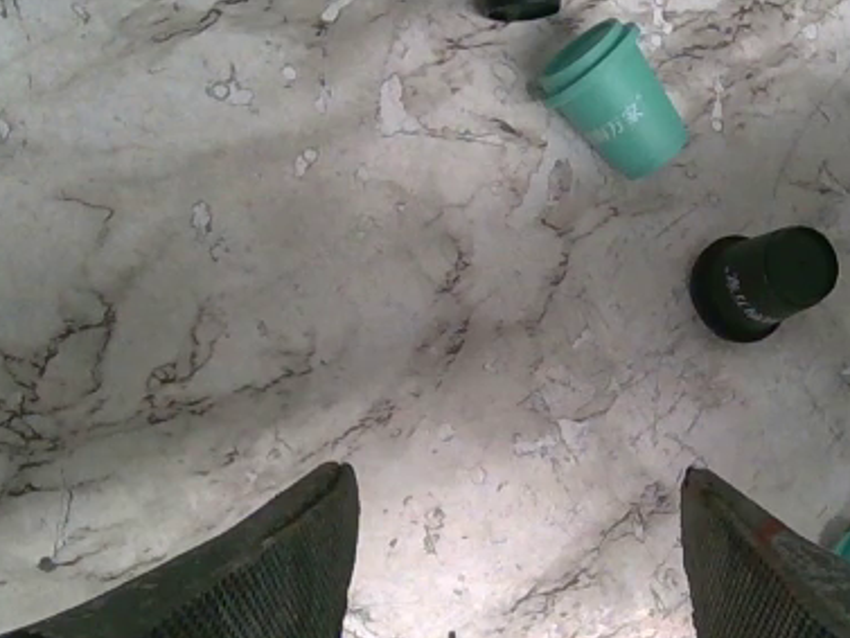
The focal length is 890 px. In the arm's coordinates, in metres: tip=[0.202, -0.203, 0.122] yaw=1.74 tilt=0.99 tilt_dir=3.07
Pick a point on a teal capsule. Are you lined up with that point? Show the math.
Teal capsule: pixel (618, 98)
Spot straight below the gripper: (369, 467)
Error right in the image ≈ 0.068 m
Error up in the image ≈ 0.109 m
Image right, in the arm's axes = (cos(yaw), sin(yaw)) = (cos(1.74), sin(1.74)) = (-0.168, 0.986)
Image up, in the arm's axes = (-sin(yaw), cos(yaw)) = (-0.986, -0.168)
Move = error right × image right + error up × image up = 0.068 × (-0.168, 0.986) + 0.109 × (-0.986, -0.168) = (-0.119, 0.049) m
Goal = tip + move = (0.202, -0.203) + (-0.119, 0.049) = (0.083, -0.154) m
Distance to move = √((-0.119)² + 0.049²) = 0.129 m
Lined up (within 0.02 m)? 0.129 ≥ 0.02, so no
